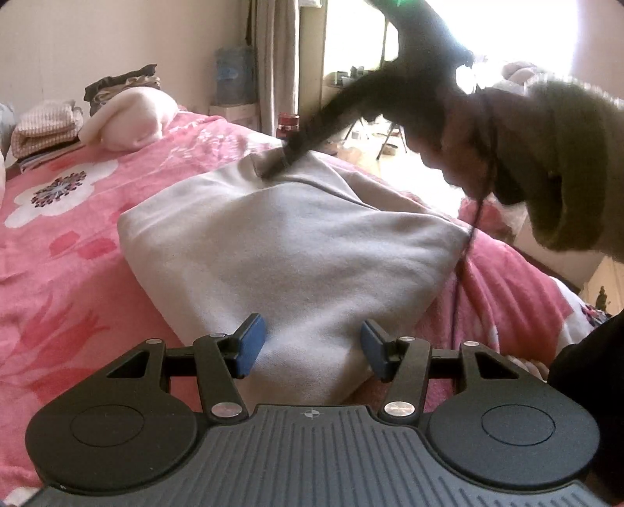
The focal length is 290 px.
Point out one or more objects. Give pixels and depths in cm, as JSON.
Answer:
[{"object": "pink blanket", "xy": [70, 249], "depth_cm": 25.2}, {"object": "pale pillow", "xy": [132, 116], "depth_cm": 45.4}]

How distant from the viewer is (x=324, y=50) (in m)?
1.61

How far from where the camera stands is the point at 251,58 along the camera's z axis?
1464mm

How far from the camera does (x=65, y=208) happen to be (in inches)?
12.67

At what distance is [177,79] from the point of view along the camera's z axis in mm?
1399

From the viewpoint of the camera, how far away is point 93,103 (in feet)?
1.98

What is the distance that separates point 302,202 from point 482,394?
20.4 centimetres

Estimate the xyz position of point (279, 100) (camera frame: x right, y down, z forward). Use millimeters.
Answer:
(-198, -964, 1605)

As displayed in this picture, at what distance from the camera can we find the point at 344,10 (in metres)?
1.52

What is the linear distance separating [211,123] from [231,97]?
119.9 cm

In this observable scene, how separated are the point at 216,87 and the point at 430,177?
1488mm

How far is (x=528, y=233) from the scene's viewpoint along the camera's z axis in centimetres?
99.9

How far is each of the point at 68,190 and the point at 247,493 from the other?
547 mm

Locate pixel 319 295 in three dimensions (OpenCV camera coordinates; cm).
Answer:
(0.5, 2.2, 17.4)

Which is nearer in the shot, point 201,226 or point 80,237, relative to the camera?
point 201,226

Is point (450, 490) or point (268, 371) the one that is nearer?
point (450, 490)

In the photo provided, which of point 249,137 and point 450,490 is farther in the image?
point 249,137

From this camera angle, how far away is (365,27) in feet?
5.67
